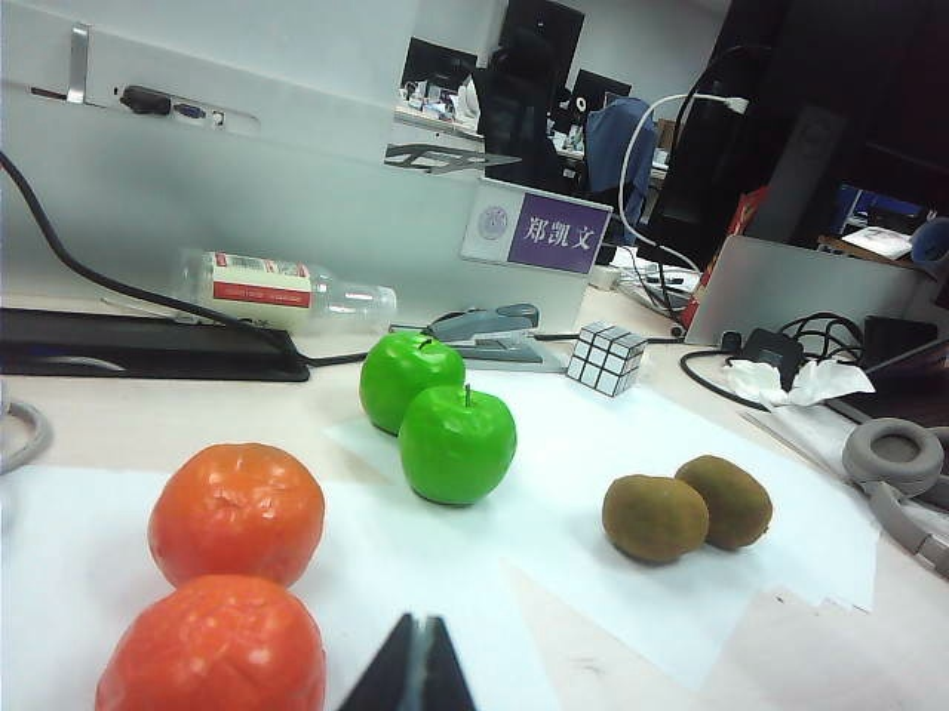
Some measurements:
<question>Which way, left or right, would the plastic bottle at pixel (294, 296) travel in the picture if someone kicked it straight at the green apple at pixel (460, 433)? Answer in JSON.</question>
<answer>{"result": "right"}</answer>
<question>Drawing a vertical line through the green apple, how many of the plastic bottle at pixel (294, 296) and the green apple lie strictly to its left in the picture: none or one? Answer in JSON.</question>
<answer>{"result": "one"}</answer>
<question>If the items were numbered upward starting from the bottom of the picture, which of the green apple or the plastic bottle at pixel (294, 296) gets the smaller number? Answer in JSON.</question>
<answer>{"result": "the green apple"}</answer>
<question>With y measured upward from the image's bottom edge, which of the plastic bottle at pixel (294, 296) or the green apple comes first when sorting by y descending? Answer in JSON.</question>
<answer>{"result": "the plastic bottle"}</answer>
